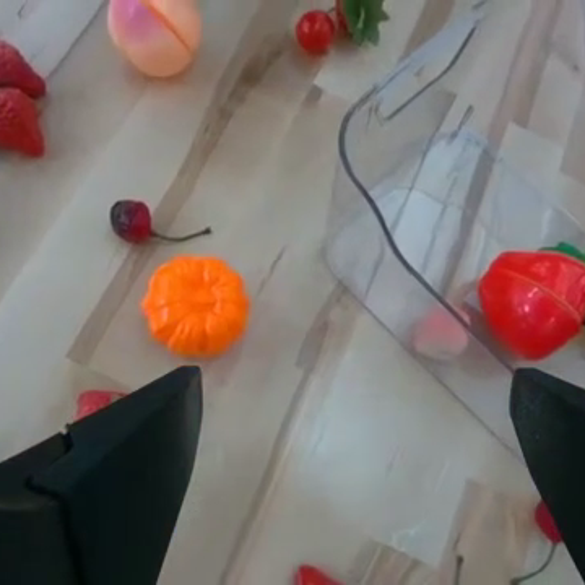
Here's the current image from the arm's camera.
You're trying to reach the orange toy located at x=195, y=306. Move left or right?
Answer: left
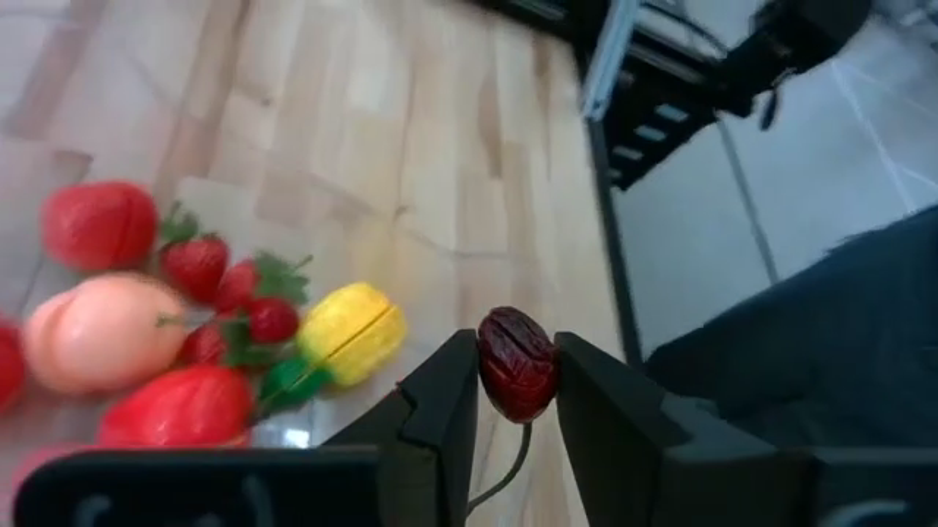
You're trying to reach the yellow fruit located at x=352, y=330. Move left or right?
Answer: left
